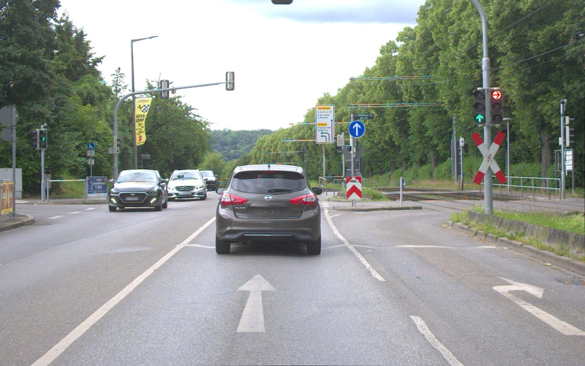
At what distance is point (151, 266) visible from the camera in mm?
15619

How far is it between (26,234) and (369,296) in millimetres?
14867

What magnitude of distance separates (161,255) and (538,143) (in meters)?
44.8

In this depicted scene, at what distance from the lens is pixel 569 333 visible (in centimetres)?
950

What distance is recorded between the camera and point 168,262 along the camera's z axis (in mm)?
16084

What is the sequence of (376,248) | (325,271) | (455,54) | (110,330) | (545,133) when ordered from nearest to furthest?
(110,330) < (325,271) < (376,248) < (545,133) < (455,54)

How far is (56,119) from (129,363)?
42691mm

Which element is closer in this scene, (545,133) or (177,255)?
(177,255)

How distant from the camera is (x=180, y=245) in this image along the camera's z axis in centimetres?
1976

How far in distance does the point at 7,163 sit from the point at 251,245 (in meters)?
35.0

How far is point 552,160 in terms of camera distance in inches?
2139

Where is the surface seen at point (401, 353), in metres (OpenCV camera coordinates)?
(0.89, 1.39, 8.36)

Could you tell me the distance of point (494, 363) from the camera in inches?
316

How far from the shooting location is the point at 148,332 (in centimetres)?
948

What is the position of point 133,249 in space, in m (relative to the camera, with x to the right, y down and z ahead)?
(-2.89, 1.28, 19.17)

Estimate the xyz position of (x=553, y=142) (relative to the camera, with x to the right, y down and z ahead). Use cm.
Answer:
(1365, -187, 5422)

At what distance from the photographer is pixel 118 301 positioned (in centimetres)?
1151

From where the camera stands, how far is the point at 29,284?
1389cm

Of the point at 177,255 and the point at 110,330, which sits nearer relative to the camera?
the point at 110,330

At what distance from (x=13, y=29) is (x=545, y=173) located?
2830 cm

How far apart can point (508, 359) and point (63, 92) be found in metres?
46.9

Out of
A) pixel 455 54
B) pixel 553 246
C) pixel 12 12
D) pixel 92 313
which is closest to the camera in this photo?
pixel 92 313

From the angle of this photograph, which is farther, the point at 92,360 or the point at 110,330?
the point at 110,330
